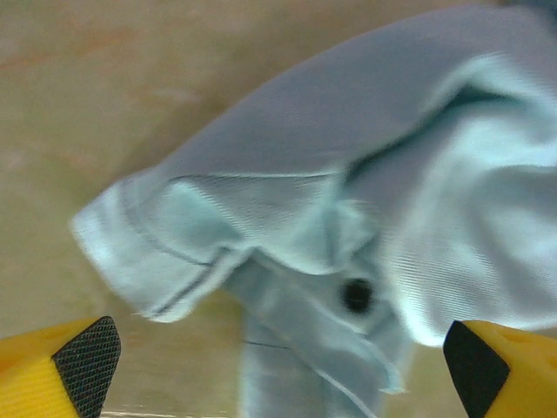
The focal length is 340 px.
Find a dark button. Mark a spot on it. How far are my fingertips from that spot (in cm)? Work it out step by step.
Where the fingertips would meet: pixel (282, 315), depth ≈ 9.5 cm
Dark button: pixel (357, 296), depth ≈ 19.8 cm
Ahead = object depth - fingertip depth = 19.8 - 9.5 = 10.3 cm
Right of the fingertips ≈ 4.5 cm
Down from the fingertips ≈ 2.1 cm
Distance = √(ahead² + right² + down²) = √(10.3² + 4.5² + 2.1²) = 11.4 cm
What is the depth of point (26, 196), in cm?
15.7
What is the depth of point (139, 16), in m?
0.186
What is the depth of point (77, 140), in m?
0.168
